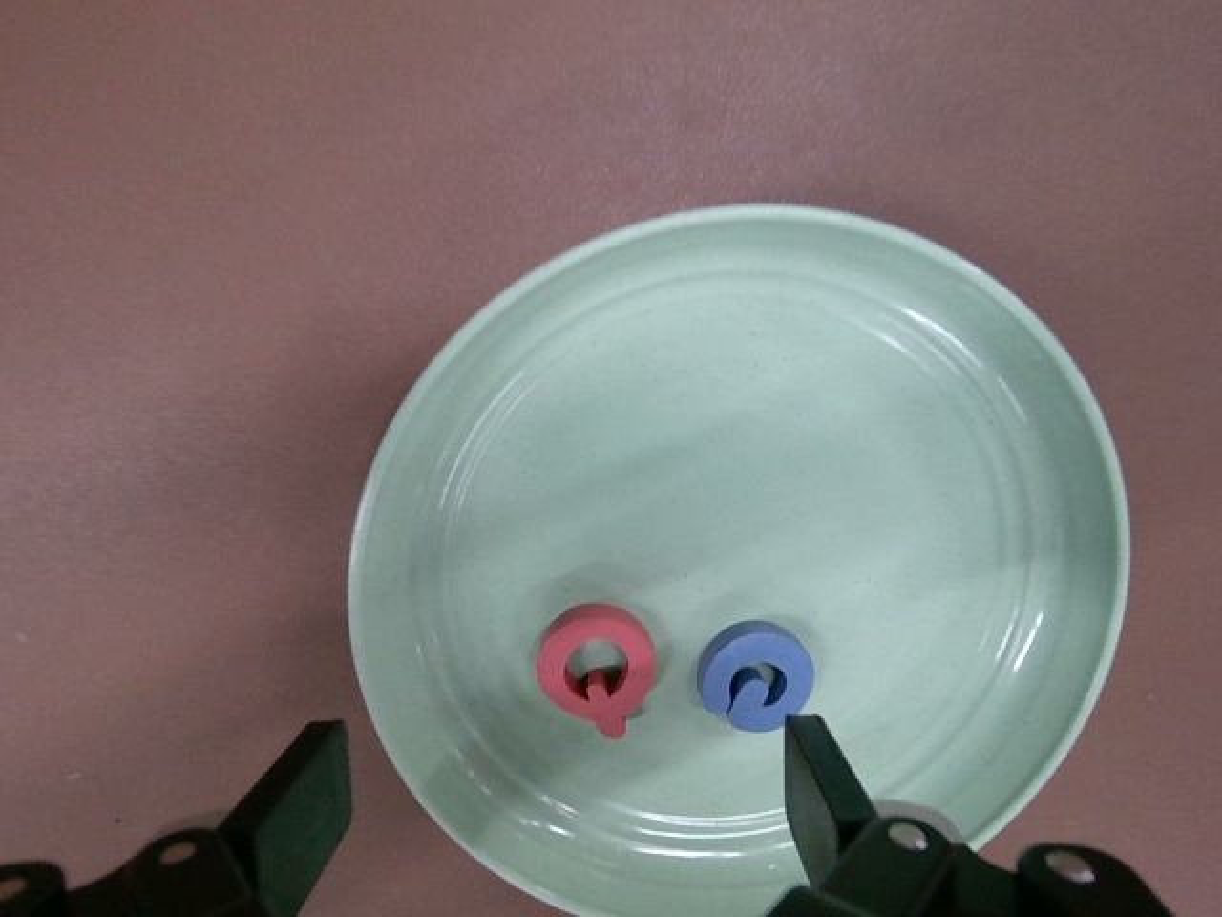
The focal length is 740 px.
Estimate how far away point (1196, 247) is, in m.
0.196
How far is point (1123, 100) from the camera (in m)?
0.187
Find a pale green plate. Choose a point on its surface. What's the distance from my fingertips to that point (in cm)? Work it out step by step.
Where the fingertips would meet: at (566, 730), depth ≈ 16.4 cm
Pale green plate: at (783, 415), depth ≈ 19.8 cm
Ahead = object depth - fingertip depth = 19.8 - 16.4 = 3.4 cm
Right of the fingertips ≈ 5.6 cm
Down from the fingertips ≈ -7.2 cm
Distance = sqrt(ahead^2 + right^2 + down^2) = sqrt(3.4^2 + 5.6^2 + (-7.2)^2) = 9.7 cm
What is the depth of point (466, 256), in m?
0.189
